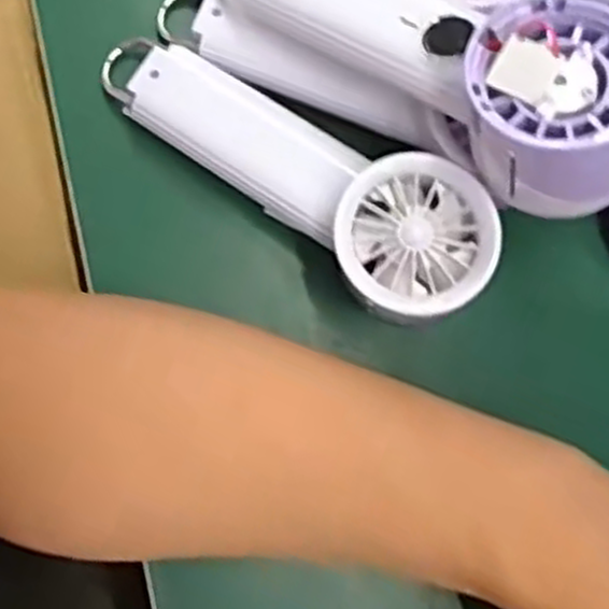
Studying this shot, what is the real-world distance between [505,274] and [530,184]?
9.2 cm

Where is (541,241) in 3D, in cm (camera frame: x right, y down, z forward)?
(10.9, -3.2, 41.2)

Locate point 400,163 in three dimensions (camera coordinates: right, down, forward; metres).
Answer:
(0.038, -0.058, 0.344)

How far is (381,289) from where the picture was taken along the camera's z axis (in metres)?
0.341

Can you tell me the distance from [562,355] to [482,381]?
39mm

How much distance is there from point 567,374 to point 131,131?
0.755 ft

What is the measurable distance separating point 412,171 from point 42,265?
0.193 meters

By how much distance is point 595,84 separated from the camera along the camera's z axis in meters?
0.295

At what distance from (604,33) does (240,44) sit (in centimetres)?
15.8

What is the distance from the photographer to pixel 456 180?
0.342 m

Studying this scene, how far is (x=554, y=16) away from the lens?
30.2 cm

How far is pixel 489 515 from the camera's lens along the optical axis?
303 mm

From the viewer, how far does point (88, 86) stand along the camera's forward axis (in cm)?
38.9

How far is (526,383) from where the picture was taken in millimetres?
416

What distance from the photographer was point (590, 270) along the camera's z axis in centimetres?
41.8

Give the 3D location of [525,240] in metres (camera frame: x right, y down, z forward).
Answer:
(0.102, -0.032, 0.412)

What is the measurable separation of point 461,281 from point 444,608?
14.4cm

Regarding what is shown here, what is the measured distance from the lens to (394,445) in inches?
12.26
